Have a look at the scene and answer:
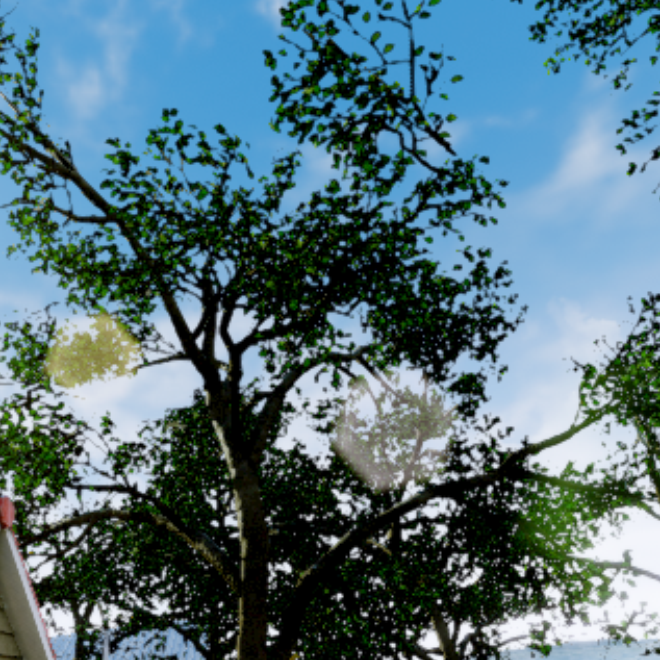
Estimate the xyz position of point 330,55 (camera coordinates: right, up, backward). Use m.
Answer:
(-0.10, 2.89, -7.51)

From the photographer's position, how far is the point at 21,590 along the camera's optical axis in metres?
6.85

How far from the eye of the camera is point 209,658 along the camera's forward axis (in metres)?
23.0

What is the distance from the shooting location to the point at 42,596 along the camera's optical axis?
1932cm

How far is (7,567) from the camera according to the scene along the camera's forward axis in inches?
265

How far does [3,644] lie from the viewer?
668 centimetres

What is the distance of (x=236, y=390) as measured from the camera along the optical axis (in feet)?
30.3

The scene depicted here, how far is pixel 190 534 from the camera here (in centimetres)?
947

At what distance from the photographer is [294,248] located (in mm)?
7734

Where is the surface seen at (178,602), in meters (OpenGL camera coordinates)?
(-3.26, -5.77, -13.23)

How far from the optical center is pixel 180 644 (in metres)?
37.1
